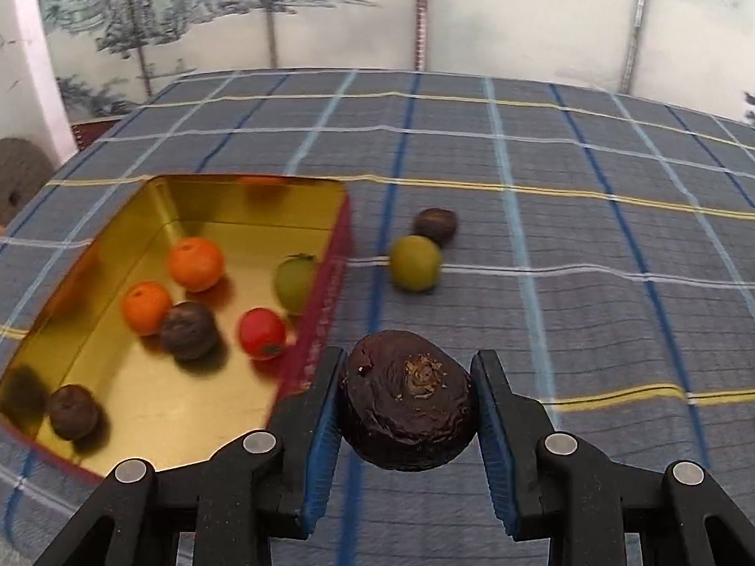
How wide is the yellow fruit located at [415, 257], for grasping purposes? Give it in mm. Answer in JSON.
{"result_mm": 34}
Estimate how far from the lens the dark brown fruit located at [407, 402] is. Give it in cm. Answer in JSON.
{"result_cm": 9.6}
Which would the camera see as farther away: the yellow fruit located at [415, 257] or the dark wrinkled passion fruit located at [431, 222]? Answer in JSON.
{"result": "dark wrinkled passion fruit"}
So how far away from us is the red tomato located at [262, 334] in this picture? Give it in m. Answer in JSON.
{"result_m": 0.233}
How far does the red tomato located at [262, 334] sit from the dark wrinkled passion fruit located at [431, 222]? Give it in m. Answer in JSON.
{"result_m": 0.148}
